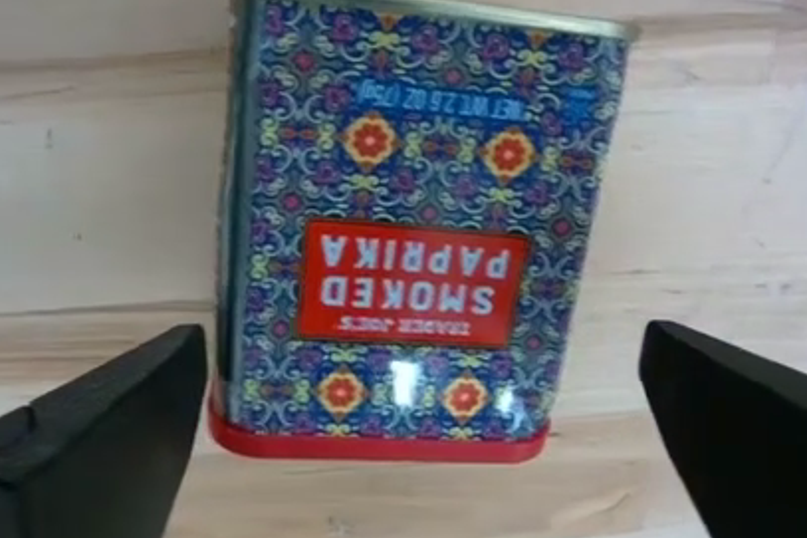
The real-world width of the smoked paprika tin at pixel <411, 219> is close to 6.6 cm.
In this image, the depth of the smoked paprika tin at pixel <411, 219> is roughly 11.1 cm.
